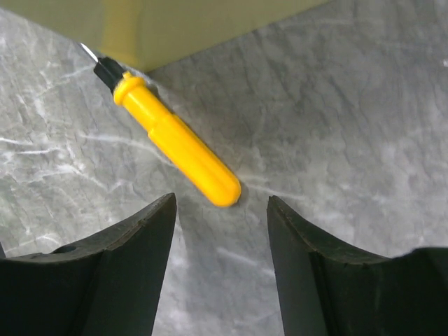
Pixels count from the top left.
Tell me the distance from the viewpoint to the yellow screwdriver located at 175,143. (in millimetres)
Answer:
Close to 139mm.
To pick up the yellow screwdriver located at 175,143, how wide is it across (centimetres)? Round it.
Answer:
It's about 2cm across.
